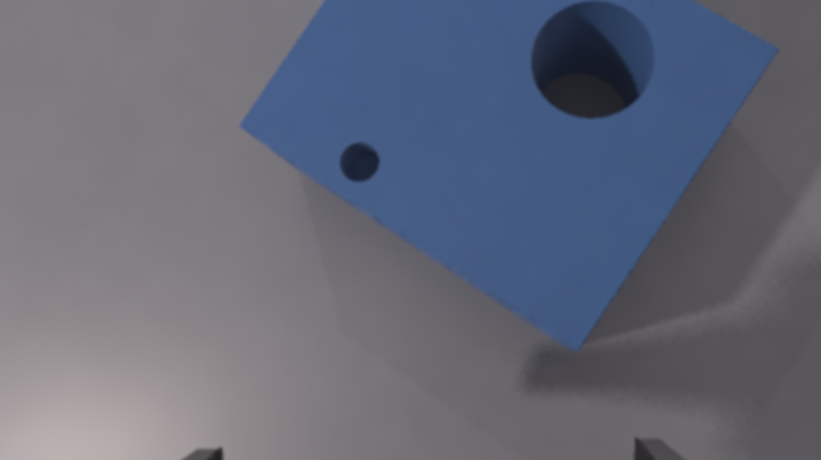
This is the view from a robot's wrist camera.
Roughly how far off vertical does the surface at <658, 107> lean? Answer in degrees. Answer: 90
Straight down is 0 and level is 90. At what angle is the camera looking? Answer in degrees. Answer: 15
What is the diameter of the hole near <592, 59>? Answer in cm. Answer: 4
